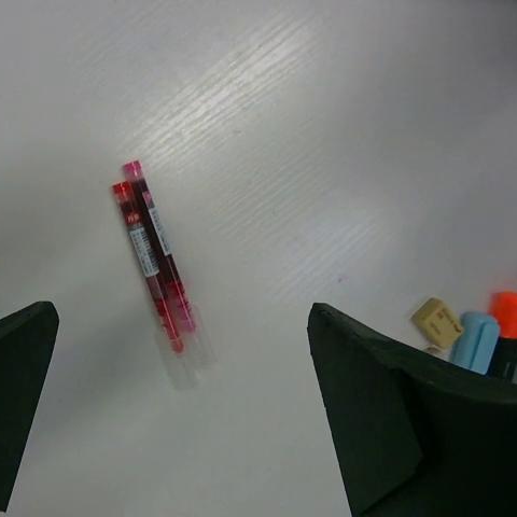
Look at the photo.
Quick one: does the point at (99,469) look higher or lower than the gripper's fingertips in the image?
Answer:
lower
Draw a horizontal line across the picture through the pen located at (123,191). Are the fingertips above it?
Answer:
no
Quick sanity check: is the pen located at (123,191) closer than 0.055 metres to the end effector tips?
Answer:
no
